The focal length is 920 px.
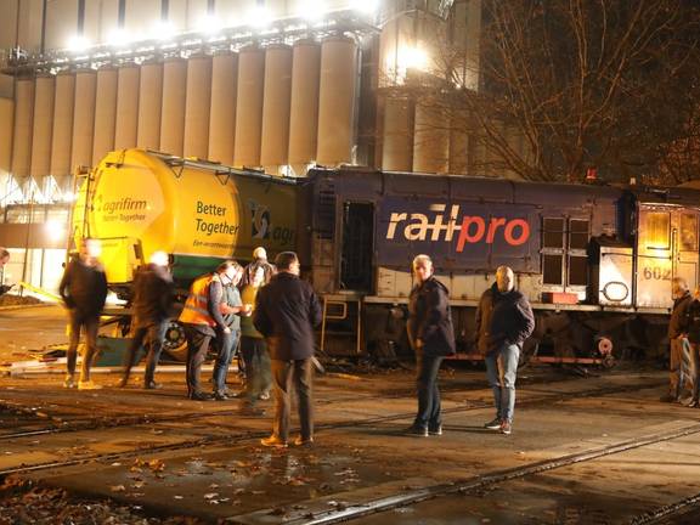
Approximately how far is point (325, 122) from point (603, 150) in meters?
15.3

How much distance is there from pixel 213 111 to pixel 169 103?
8.93 feet

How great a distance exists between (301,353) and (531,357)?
926 cm

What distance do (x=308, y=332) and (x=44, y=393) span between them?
4.71 m

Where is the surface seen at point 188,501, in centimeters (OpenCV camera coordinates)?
(-111, 164, 637)

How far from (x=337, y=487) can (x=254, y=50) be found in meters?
35.2

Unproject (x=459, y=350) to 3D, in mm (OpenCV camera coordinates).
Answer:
(2066, 1655, 17291)

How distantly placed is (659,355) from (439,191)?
5.78 meters

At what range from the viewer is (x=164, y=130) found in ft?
141

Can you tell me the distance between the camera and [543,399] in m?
13.5

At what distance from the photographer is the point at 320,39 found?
38251 mm

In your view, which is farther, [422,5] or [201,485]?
[422,5]

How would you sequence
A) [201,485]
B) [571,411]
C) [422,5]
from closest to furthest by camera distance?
[201,485]
[571,411]
[422,5]

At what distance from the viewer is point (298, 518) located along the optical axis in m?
5.96

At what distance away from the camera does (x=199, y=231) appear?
53.4 ft

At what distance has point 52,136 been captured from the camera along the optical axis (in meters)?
46.5

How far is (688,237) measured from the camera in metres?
18.0

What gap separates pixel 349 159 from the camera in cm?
3754

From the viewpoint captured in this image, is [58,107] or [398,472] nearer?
[398,472]

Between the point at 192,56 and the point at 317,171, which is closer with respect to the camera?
the point at 317,171

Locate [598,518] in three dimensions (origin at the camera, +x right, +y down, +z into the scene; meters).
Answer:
(1.71, 1.76, 6.31)

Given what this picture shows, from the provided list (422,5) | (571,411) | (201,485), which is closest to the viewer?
(201,485)

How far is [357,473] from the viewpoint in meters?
7.56
